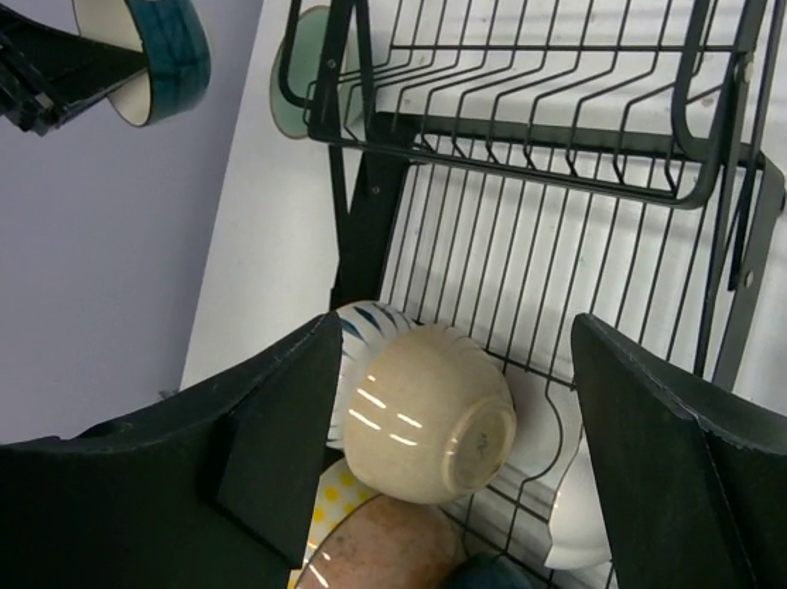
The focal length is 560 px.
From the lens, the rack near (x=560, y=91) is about 389 mm away.
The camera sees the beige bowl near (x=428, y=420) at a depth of 315 mm.
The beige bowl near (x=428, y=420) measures 103 mm across.
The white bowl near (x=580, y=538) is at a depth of 280 mm.
